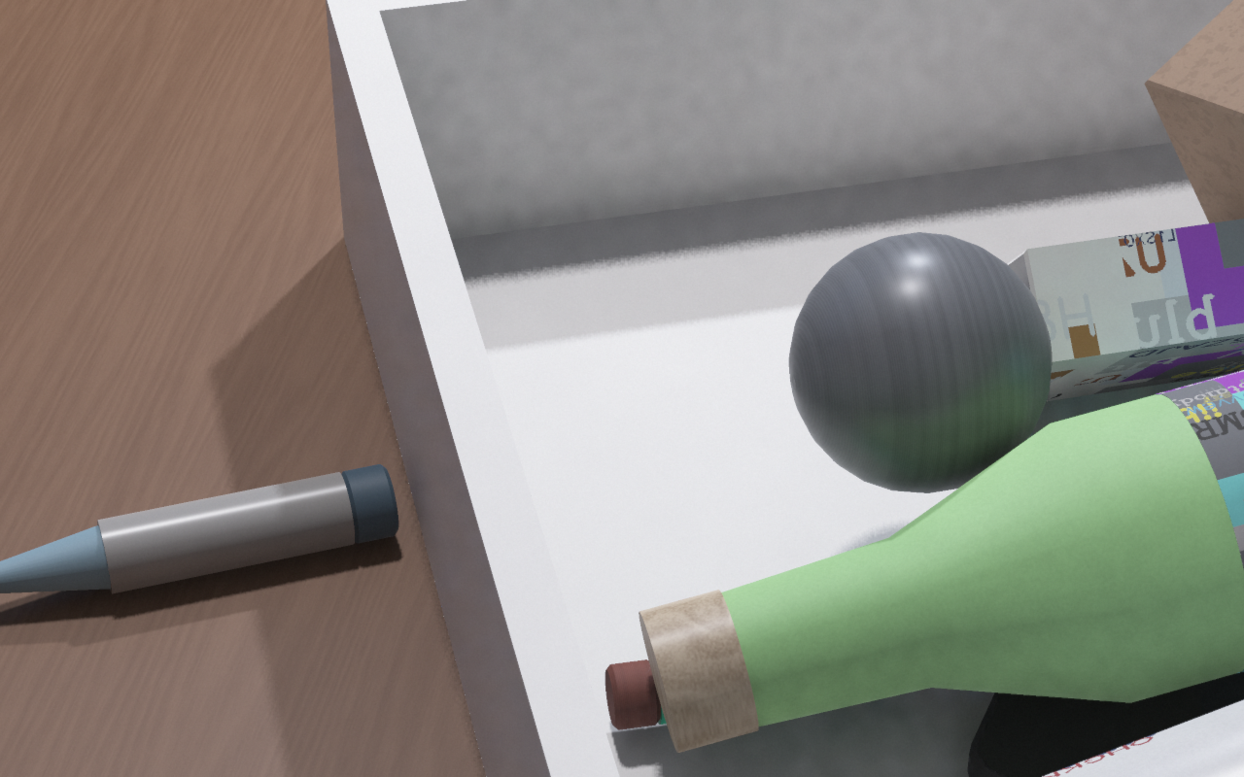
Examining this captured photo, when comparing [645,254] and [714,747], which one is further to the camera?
[645,254]

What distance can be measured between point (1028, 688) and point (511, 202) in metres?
0.231

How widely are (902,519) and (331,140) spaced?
8.65 inches

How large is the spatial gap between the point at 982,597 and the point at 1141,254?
10.5 cm

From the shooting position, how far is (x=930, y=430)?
593 mm

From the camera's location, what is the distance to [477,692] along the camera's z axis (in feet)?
1.953

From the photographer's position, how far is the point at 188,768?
0.604m

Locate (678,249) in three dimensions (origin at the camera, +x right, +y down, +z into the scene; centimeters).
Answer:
(1.5, -3.7, 74.6)

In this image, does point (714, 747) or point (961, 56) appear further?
point (961, 56)

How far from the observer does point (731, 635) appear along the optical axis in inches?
22.41

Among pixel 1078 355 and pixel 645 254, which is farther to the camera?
pixel 645 254

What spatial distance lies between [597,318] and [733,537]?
9.0cm

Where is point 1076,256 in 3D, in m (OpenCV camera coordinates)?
(0.100, -0.029, 0.627)

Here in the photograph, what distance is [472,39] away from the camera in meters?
0.713

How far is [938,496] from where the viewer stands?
0.668m

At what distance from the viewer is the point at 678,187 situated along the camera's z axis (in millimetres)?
756

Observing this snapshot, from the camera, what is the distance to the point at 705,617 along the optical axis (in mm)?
573
